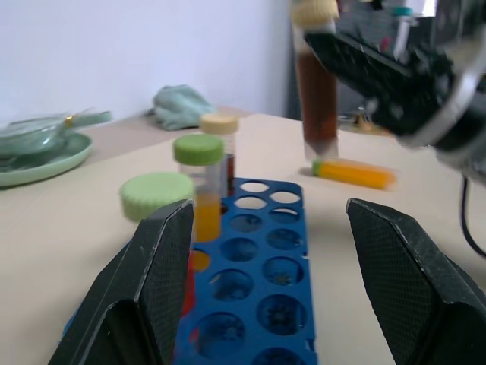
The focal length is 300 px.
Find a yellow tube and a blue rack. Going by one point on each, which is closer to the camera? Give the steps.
Yellow tube: pixel (353, 172), depth: about 40.8 cm
Blue rack: pixel (254, 315), depth: about 16.4 cm
Depths: 16.4 < 40.8
Answer: blue rack
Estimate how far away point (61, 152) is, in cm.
45.8
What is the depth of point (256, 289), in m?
0.181
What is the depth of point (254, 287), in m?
0.182
